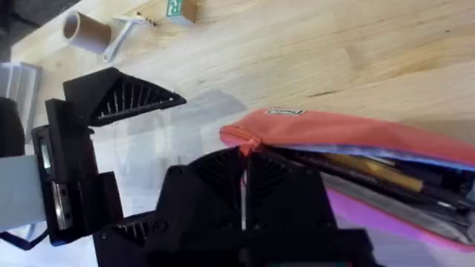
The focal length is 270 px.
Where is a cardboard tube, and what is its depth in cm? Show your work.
Location: (86, 33)
Edges: (79, 47), (92, 19)
Size in the image = sqrt((92 - 79)**2 + (47 - 19)**2) = 31 px
True size ~ 5.5 cm
Distance = focal length * true size / size in the image = 270 * 5.5 / 31 = 47.9 cm
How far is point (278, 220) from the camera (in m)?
0.110
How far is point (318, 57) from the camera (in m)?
0.310
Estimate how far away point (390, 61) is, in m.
0.273
